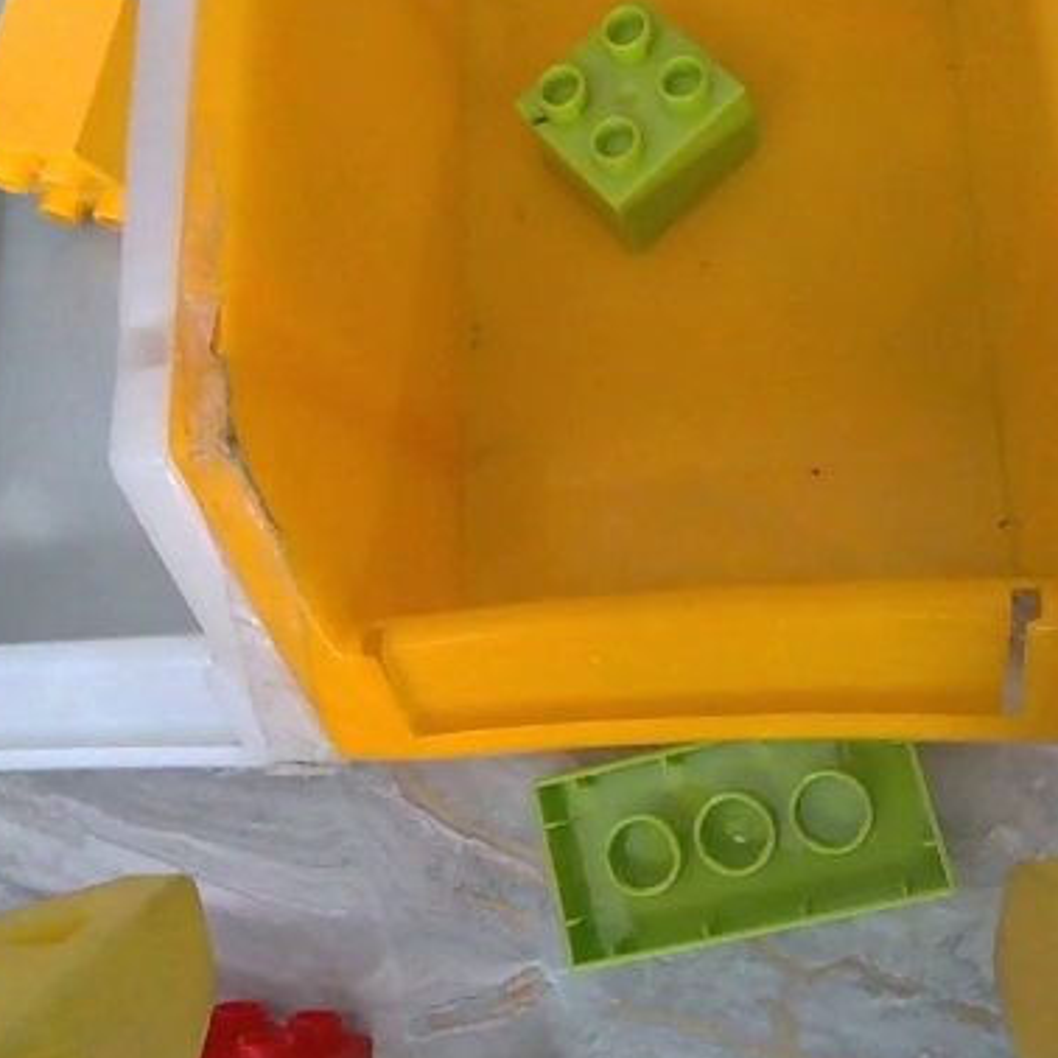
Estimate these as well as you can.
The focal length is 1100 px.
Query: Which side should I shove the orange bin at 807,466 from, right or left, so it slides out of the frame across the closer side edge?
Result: left
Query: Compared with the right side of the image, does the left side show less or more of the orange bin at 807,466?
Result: less
